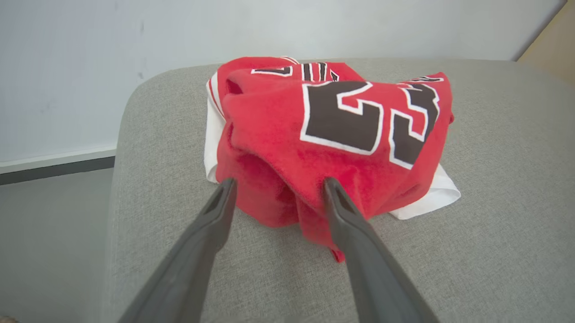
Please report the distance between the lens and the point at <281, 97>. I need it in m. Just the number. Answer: 0.106
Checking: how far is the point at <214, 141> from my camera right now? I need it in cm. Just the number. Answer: 18.3
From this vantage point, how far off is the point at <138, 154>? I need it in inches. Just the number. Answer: 8.7
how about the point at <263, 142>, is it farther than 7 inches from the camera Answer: No.
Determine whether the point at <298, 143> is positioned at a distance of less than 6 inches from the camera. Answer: Yes.
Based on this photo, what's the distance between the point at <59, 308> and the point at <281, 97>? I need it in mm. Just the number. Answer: 609
